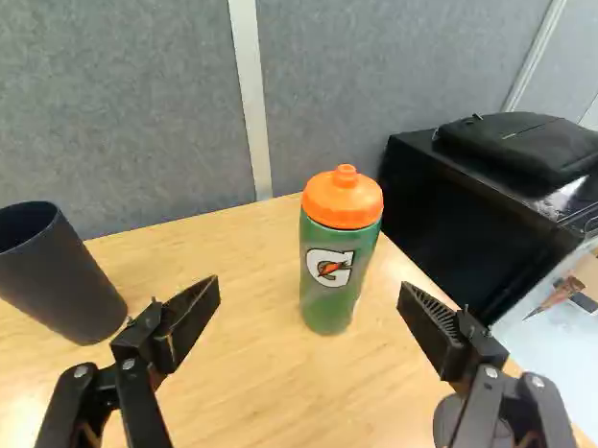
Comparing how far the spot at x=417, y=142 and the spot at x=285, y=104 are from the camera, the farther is the spot at x=417, y=142.
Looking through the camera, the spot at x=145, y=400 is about 3.4 in away.
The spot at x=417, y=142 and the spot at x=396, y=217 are 8.3 in apart.
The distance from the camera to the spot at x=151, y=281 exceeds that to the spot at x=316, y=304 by 4.3 in.
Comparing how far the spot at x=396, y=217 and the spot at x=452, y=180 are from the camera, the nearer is the spot at x=452, y=180.
